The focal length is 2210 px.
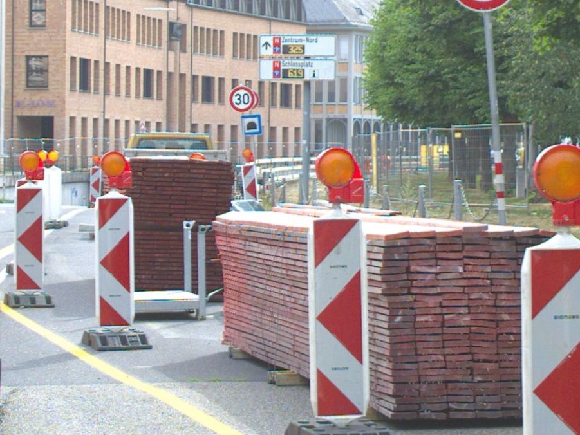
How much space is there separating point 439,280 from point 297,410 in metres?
1.54

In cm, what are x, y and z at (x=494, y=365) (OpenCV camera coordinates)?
(111, 80, 1203)

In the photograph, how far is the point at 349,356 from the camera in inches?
445

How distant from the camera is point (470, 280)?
39.3 feet

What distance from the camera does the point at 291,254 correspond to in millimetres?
14918

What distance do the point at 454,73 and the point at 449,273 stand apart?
191 feet

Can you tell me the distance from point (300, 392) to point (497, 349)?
242cm

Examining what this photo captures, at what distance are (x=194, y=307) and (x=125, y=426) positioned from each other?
7.74 meters

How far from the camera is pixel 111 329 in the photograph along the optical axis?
17406 mm

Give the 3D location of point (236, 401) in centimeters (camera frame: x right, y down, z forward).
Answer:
(-32, 111, 1338)

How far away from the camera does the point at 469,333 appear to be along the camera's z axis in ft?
39.3

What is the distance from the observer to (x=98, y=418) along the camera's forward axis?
1264 centimetres

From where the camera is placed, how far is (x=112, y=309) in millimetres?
17299

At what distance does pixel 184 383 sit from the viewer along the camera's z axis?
14606 millimetres

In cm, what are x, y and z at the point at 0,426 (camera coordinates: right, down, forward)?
(-134, 96, 1022)

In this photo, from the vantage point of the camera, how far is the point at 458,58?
71042 millimetres
